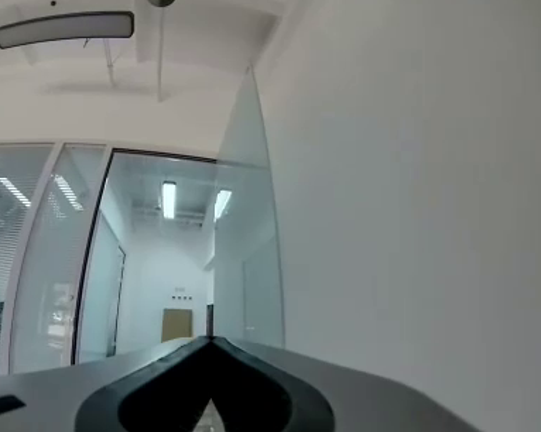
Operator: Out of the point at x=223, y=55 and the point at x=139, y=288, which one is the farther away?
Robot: point at x=139, y=288
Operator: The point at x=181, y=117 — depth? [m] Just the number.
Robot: 1.76
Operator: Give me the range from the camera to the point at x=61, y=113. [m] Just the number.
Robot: 1.24
